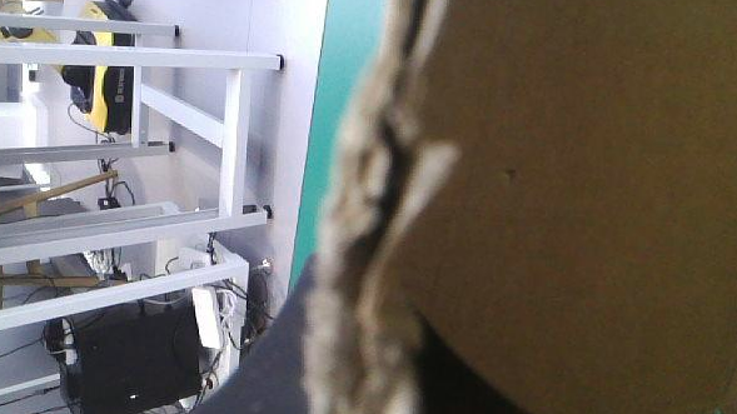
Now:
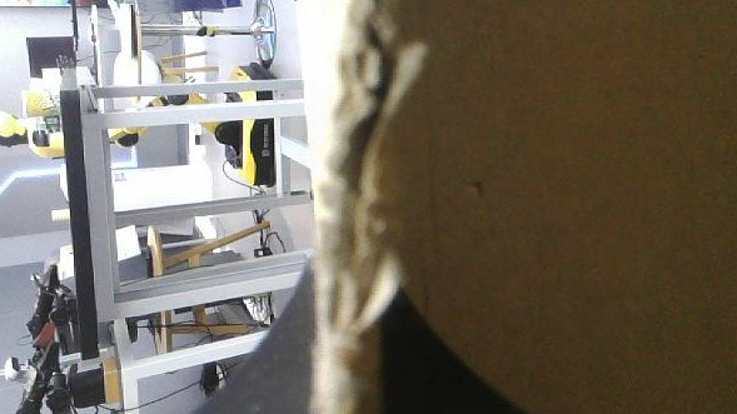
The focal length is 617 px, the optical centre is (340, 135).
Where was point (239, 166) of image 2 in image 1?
[88, 111]
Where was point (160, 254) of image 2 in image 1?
out of view
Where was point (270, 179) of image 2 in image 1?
[123, 126]
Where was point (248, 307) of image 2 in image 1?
[87, 258]
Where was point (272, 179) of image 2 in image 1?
[125, 127]
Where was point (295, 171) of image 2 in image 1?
[154, 121]
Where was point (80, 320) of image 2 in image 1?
out of view
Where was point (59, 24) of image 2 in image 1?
out of view
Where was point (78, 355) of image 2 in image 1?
out of view
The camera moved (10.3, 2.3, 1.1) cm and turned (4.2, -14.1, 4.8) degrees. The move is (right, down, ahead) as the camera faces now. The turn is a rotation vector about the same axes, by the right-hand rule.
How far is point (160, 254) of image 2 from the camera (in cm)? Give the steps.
Same point in image 1: out of view, so can't triangulate
Depth by eye ~ 402.0 cm
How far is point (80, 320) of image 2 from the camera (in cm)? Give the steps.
Same point in image 1: out of view, so can't triangulate
Depth by eye ~ 187.3 cm
